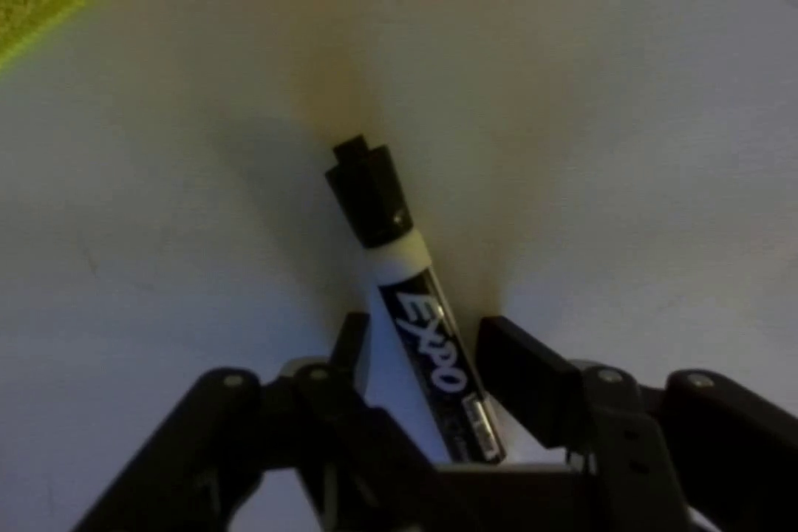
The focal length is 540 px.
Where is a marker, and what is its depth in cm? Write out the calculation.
Pixel: (363, 178)
Edges: (390, 314), (442, 293)
Apparent size = √((442 − 390)² + (314 − 293)²) = 56 px
Physical size ≈ 1.6 cm
Distance = focal length × physical size / apparent size = 540 × 1.6 / 56 = 15.4 cm
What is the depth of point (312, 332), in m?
0.168
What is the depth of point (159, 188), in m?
0.157
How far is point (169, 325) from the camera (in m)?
0.168
